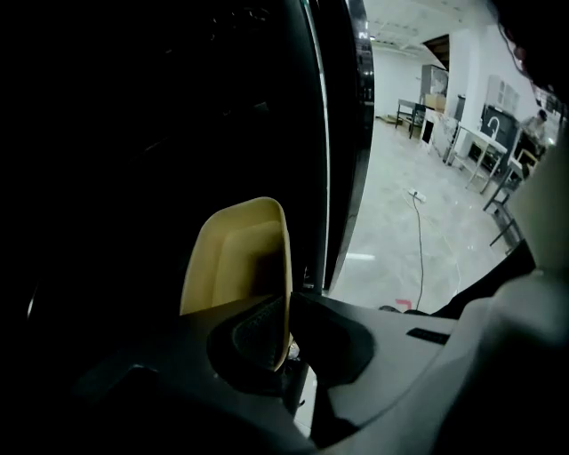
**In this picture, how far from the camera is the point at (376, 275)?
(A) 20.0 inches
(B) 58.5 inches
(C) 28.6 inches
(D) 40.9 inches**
C

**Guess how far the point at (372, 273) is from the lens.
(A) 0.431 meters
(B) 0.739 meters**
B

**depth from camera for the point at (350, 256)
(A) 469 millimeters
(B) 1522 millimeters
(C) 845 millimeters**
C

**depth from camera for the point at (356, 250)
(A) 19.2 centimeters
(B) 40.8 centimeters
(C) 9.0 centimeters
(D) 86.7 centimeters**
D

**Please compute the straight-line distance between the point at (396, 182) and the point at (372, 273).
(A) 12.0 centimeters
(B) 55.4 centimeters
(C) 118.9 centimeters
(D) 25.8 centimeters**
C

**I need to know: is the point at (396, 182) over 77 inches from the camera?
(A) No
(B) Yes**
A

